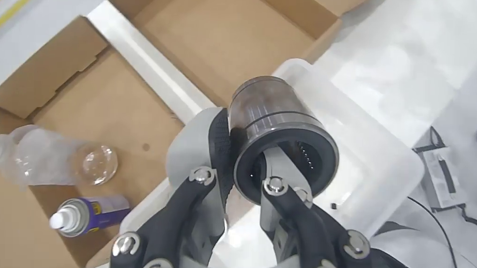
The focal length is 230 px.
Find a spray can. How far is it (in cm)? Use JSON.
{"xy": [76, 217], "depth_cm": 24.8}
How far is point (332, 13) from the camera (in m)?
0.32
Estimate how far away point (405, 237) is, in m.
0.67
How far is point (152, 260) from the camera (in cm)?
6.5
